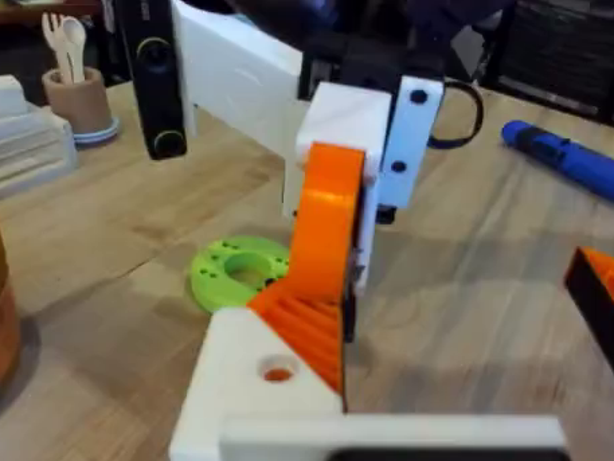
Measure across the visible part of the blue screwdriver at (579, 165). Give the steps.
True size ≈ 4.3 cm
Edges: (573, 180), (587, 148)
Apparent size = √((587 − 573)² + (180 − 148)²) = 35 px
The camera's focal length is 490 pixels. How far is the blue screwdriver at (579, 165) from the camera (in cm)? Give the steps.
Depth = focal length × true size / apparent size = 490 × 4.3 / 35 = 60.2 cm
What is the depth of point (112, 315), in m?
0.364
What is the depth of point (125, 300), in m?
0.376
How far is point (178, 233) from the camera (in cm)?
45.0
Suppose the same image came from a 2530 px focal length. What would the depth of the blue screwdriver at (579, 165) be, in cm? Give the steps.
Depth = focal length × true size / apparent size = 2530 × 4.3 / 35 = 310.8 cm
